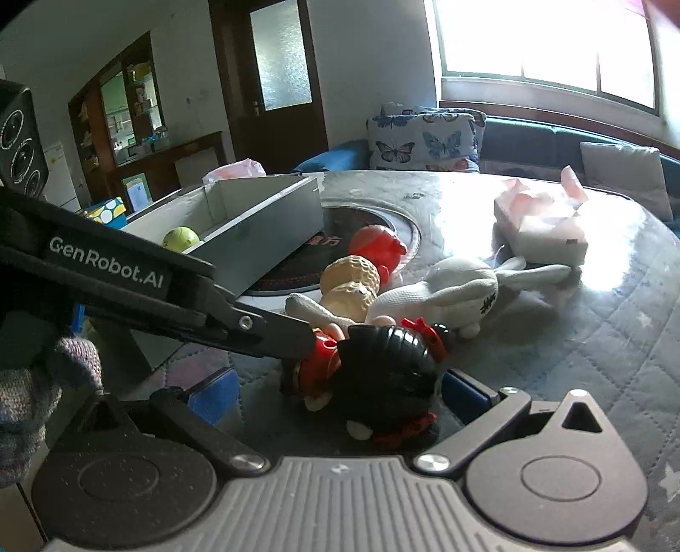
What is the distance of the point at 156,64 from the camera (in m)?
1.977

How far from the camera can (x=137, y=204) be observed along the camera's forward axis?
312.3cm

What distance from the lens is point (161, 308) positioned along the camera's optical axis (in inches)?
2.82

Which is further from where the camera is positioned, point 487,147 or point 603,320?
point 487,147

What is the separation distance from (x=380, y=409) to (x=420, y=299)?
7.4 centimetres

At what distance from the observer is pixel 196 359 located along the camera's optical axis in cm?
22.4

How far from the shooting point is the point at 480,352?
19.6 cm

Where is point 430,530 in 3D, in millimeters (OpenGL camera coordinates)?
(14, -36, -37)

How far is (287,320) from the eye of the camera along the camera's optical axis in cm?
12.9

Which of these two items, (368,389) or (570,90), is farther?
(570,90)

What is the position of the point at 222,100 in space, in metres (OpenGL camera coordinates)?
(-0.943, 1.573, -2.071)

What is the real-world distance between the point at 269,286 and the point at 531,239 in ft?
0.843

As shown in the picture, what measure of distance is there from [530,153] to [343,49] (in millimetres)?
1316

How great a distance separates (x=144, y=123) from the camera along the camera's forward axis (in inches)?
99.84

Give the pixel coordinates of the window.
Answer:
(548,46)

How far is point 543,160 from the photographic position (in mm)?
1395

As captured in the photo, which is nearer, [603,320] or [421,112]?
[603,320]

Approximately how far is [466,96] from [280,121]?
146.1 cm
